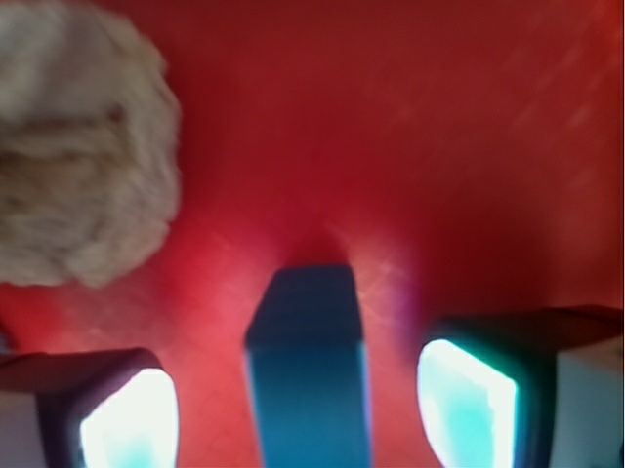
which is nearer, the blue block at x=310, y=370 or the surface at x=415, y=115 the blue block at x=310, y=370
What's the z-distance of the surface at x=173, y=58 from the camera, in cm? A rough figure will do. 6 cm
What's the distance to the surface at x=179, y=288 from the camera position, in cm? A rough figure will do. 7 cm
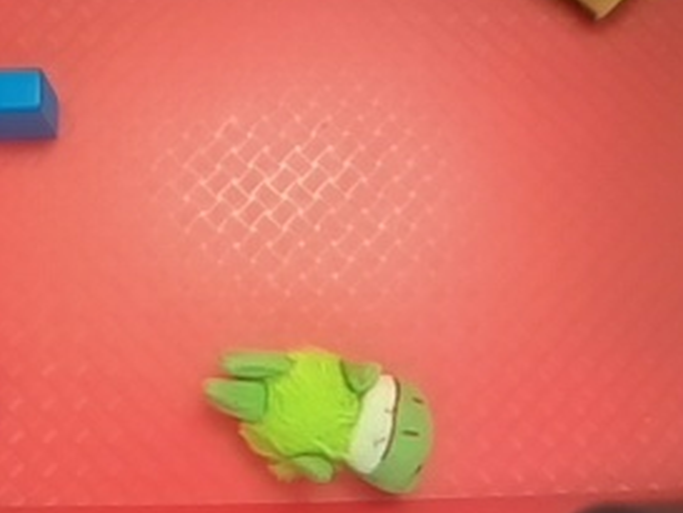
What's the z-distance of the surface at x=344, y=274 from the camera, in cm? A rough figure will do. 30 cm
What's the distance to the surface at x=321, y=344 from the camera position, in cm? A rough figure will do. 29 cm
